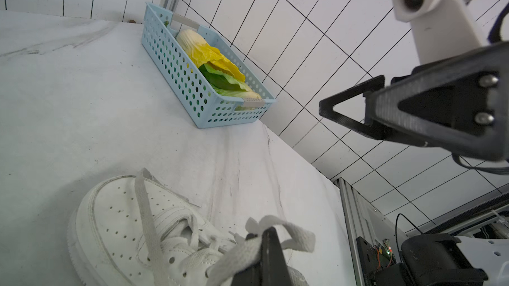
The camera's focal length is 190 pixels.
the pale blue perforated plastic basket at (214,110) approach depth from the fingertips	10 inches
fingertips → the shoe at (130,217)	5 inches
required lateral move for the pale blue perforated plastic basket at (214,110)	left
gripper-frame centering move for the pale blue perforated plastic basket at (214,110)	left: 2 inches, down: 1 inch
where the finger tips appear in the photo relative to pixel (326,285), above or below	above
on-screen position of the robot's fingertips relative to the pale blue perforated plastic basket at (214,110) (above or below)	below
